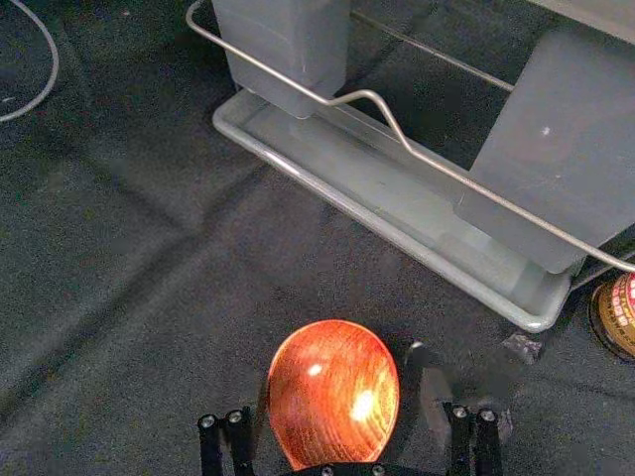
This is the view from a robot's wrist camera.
The spot at pixel (393, 371) appears at a camera distance of 17.3 cm.
The spot at pixel (272, 317) and the spot at pixel (19, 378) sit about 13.8 cm from each other.
Seen from the camera, the spot at pixel (547, 245) lies at a depth of 16.8 cm.
The distance of the spot at pixel (155, 274) from the spot at pixel (215, 114) is about 10.8 cm.
From the viewpoint of this photo, the spot at pixel (19, 378) is 20.7 cm away.
The camera depth at the spot at pixel (416, 226) is 23.3 cm.
Going straight from the spot at pixel (416, 226) to the spot at pixel (393, 371) covers 9.3 cm.
Comparing the spot at pixel (272, 317) with the spot at pixel (215, 114), the nearer to the camera is the spot at pixel (272, 317).
